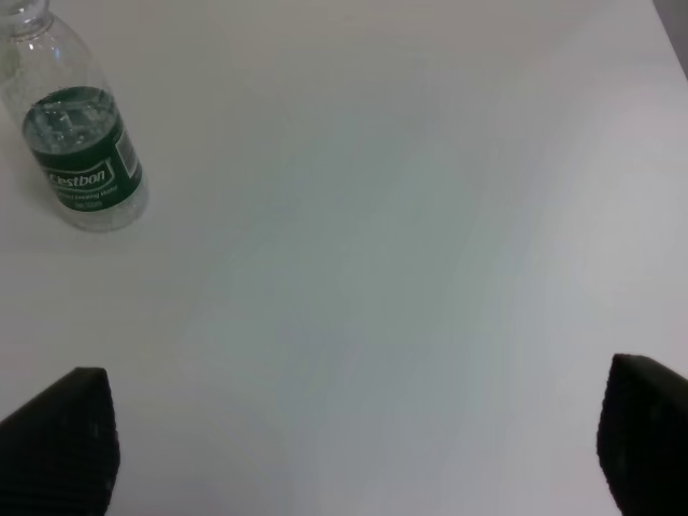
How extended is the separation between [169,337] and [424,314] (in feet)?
0.501

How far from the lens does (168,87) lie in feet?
1.698

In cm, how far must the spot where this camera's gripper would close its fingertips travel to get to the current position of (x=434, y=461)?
24.3

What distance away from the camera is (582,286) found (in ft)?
1.379

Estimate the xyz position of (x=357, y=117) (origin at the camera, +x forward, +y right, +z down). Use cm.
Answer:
(50.8, 0.9, -10.9)

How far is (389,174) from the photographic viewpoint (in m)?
0.472

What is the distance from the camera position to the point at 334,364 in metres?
0.378

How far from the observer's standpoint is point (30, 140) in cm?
35.4

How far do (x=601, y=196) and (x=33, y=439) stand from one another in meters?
0.444

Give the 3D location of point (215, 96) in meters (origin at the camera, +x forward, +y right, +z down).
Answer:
(0.515, -0.102, -0.127)

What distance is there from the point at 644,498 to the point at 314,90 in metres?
0.456

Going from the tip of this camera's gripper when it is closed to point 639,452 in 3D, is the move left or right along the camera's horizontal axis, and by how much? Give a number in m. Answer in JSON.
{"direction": "right", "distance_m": 0.046}

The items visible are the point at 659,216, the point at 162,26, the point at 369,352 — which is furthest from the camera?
the point at 162,26

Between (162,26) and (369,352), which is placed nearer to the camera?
(369,352)

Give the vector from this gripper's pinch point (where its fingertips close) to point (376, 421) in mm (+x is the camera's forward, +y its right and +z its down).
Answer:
(238, 14, 59)

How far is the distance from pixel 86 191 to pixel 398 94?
0.257 meters

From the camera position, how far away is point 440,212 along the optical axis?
453mm

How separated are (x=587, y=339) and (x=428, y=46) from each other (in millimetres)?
295

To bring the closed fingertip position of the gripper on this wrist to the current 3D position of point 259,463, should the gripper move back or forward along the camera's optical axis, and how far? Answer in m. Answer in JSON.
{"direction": "forward", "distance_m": 0.221}

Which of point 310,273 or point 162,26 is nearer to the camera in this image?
point 310,273

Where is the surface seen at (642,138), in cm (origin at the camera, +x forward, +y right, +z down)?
(50.8, 22.7, -9.2)

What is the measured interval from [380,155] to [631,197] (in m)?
0.181

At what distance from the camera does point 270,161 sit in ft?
1.556

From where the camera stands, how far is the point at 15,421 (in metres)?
0.096

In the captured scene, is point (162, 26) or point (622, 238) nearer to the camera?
point (622, 238)

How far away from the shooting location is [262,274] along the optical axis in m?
0.414

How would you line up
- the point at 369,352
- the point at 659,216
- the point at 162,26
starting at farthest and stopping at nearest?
the point at 162,26
the point at 659,216
the point at 369,352
